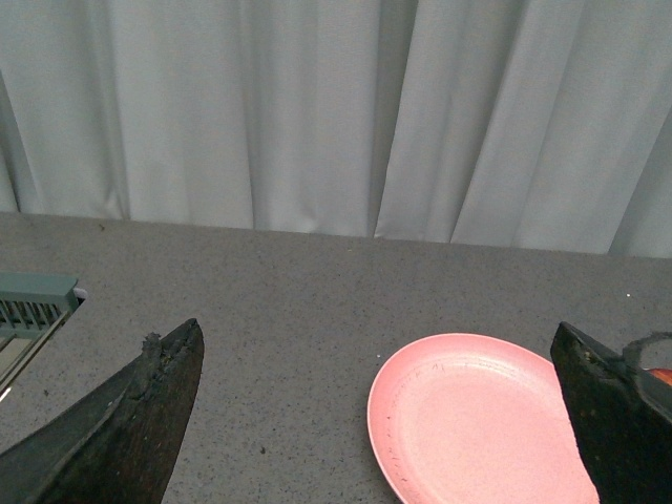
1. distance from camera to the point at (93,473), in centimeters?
Roughly 6.2 cm from the viewpoint.
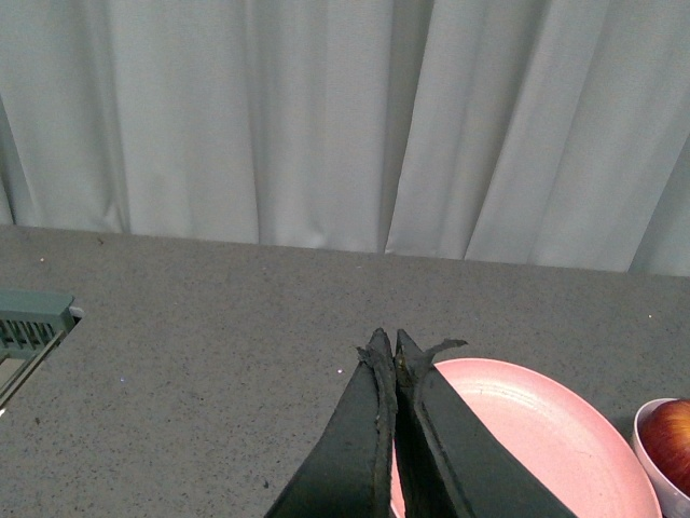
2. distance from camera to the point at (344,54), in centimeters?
Roughly 53.0 cm from the viewpoint.
